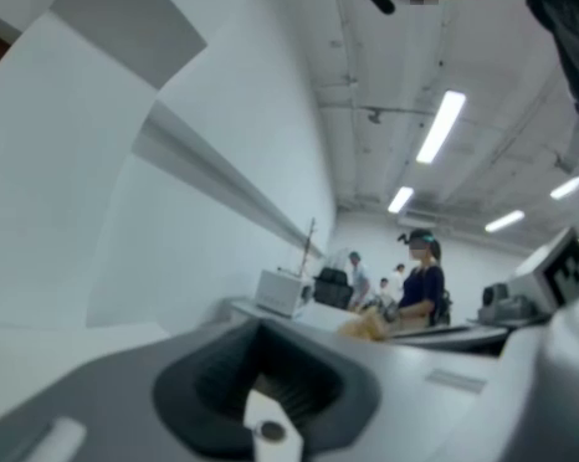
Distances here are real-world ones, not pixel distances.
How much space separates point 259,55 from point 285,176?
0.872 meters

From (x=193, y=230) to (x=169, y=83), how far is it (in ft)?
2.126

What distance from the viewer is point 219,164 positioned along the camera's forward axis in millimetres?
850

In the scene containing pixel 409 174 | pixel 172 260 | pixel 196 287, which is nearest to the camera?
pixel 172 260

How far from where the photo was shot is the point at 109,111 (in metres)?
0.284

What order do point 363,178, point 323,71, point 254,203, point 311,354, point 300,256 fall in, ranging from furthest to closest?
1. point 363,178
2. point 300,256
3. point 323,71
4. point 254,203
5. point 311,354

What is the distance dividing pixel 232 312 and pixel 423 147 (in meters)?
2.834

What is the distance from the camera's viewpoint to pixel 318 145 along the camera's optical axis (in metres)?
2.392

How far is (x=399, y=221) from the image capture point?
197.13 inches

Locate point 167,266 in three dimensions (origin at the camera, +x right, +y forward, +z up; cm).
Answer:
(-54.9, 73.0, -16.6)

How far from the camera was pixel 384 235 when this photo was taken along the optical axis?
5.122 m

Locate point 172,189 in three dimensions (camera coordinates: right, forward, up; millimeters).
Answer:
(-498, 694, 181)

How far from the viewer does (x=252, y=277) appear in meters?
1.559

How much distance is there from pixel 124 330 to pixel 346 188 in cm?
471.8

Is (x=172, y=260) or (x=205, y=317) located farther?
(x=205, y=317)

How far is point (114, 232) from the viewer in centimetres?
48.6

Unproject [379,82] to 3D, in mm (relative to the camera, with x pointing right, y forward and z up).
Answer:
(1129, 1823, 1727)

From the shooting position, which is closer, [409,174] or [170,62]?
[170,62]

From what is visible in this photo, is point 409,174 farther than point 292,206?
Yes

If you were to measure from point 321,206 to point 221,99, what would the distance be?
2.566m

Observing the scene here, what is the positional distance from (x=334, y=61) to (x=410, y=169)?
8.693 feet

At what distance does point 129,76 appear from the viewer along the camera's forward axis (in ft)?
0.974

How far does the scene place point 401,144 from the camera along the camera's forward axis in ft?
9.136
